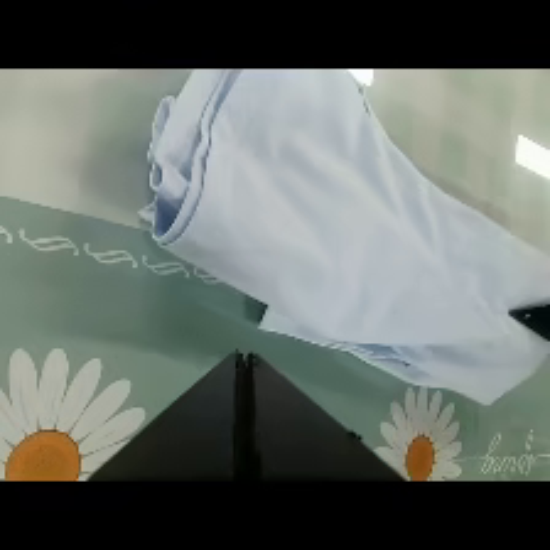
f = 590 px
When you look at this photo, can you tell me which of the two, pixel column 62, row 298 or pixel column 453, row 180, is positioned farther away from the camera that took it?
Pixel column 453, row 180 is the more distant one.
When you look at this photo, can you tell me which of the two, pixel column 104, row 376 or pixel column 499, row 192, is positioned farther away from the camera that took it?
Pixel column 499, row 192 is the more distant one.
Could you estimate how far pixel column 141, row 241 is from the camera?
Looks like 34cm.
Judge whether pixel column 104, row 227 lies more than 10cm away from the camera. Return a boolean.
True
